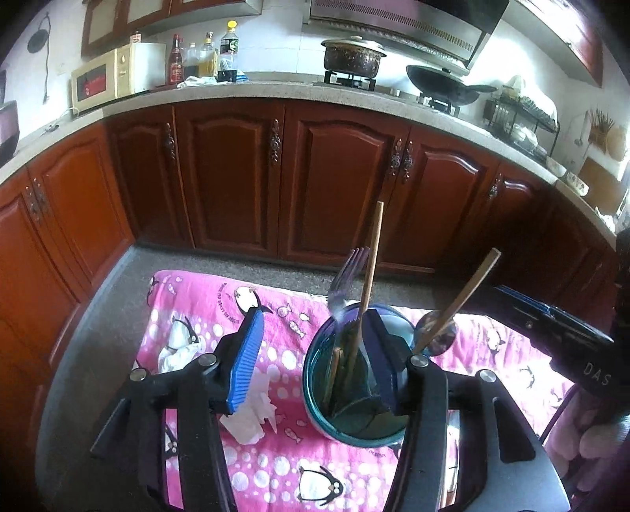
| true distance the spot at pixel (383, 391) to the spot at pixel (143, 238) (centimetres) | 133.6 |
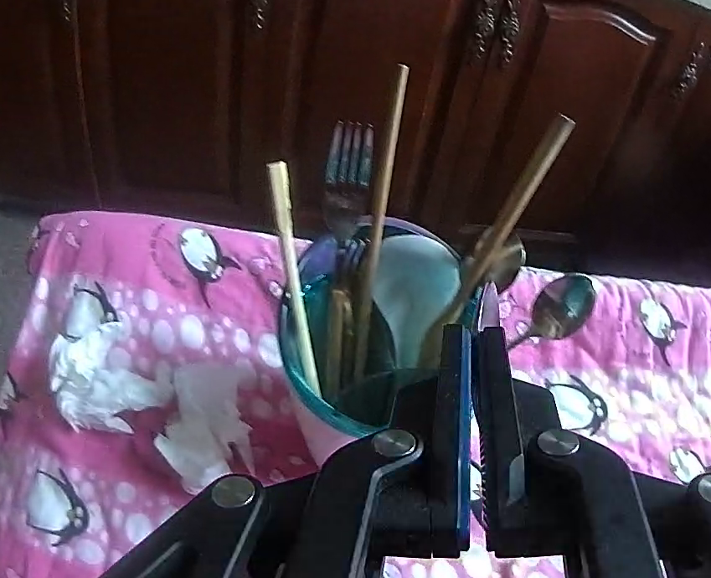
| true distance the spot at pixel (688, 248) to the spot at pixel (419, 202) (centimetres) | 74.2 |
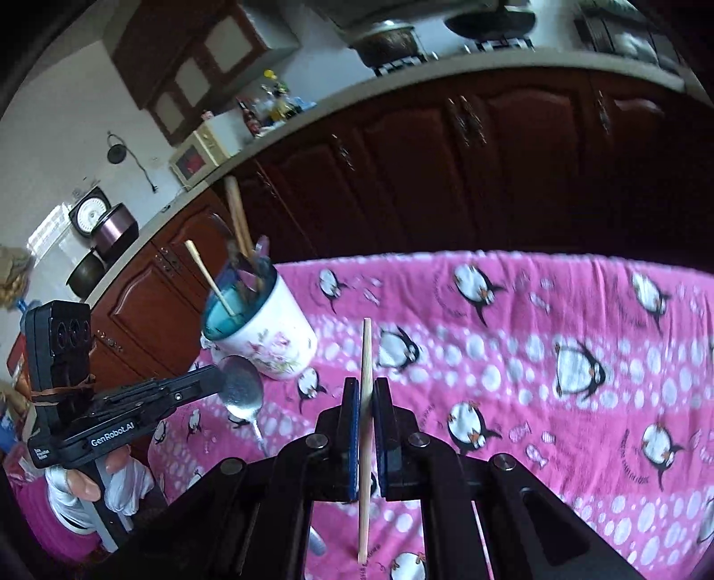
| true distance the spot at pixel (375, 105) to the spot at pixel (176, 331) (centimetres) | 121.1 |
